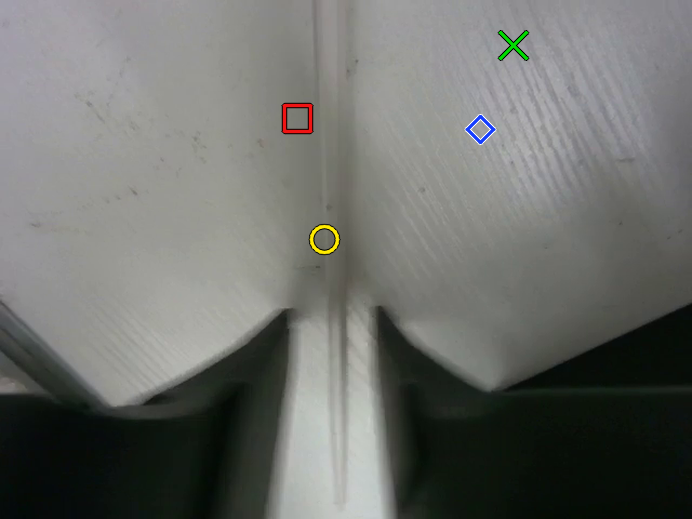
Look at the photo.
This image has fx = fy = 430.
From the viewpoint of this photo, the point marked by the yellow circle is 142 millimeters away.
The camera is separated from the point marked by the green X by 113 millimeters.
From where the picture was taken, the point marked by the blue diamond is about 123 millimeters away.
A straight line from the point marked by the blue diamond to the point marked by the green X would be 23 millimeters long.
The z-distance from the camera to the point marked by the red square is 127 millimeters.
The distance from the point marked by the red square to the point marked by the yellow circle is 39 millimeters.
